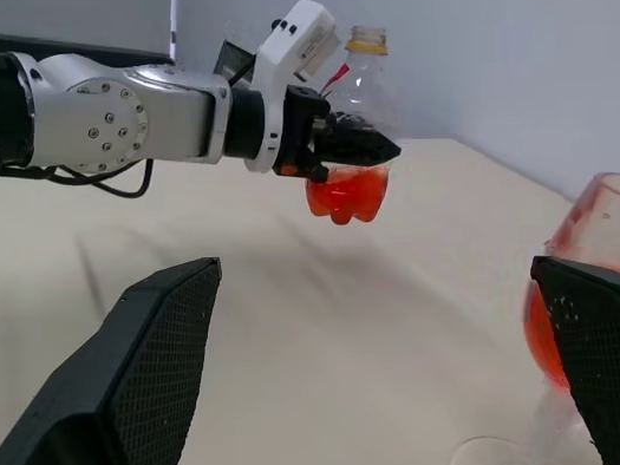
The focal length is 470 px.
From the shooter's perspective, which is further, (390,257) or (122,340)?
(390,257)

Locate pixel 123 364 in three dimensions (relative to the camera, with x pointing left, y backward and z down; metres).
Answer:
(0.025, -0.062, 0.017)

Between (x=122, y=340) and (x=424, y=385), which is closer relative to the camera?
(x=122, y=340)

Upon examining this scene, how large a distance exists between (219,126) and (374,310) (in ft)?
0.611

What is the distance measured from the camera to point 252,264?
1.309ft

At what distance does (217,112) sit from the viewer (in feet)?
1.007

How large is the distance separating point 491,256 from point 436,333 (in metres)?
0.161

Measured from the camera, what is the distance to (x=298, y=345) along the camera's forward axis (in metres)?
0.330

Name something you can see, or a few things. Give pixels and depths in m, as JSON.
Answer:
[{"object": "little red drink", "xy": [347, 194], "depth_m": 0.392}]

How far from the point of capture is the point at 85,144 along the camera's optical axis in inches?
10.43

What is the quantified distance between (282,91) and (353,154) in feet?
0.250

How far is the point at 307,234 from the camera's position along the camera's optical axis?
46.0 cm

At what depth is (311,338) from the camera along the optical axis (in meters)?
0.338

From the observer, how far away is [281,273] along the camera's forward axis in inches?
15.67

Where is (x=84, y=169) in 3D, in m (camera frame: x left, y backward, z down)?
(0.132, -0.277, -0.037)

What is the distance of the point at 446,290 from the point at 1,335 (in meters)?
0.337

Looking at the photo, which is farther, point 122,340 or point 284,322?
point 284,322

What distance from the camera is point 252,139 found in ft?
1.071
